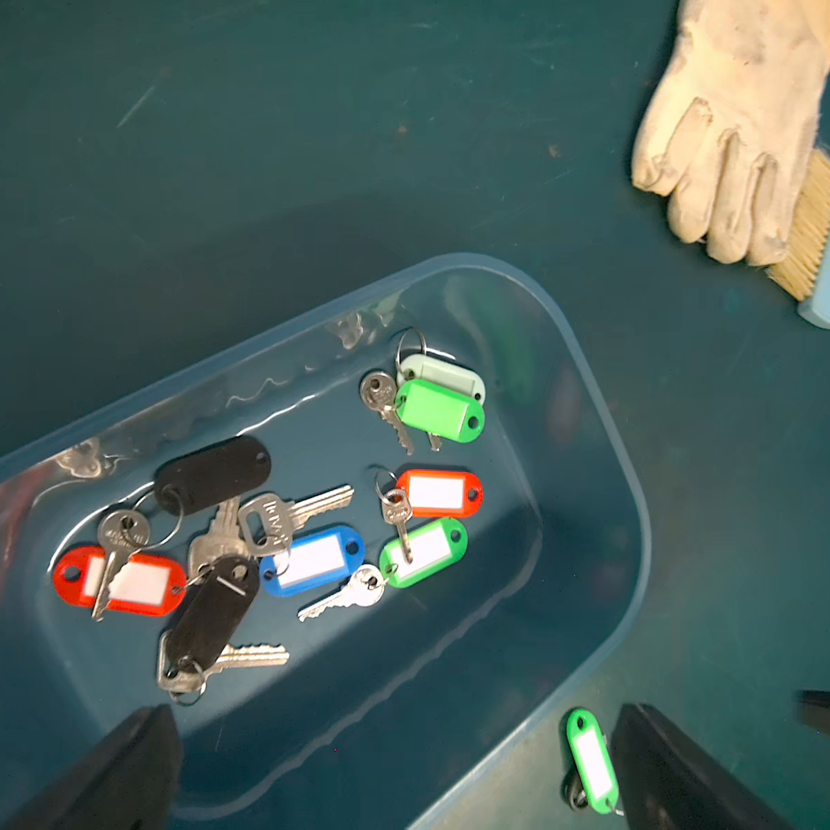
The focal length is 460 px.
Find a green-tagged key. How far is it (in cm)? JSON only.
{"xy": [434, 410], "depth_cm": 22.9}
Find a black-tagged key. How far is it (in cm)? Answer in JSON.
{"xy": [221, 471], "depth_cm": 20.1}
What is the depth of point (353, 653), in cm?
21.9
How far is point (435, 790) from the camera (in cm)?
18.0
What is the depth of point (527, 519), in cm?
25.0
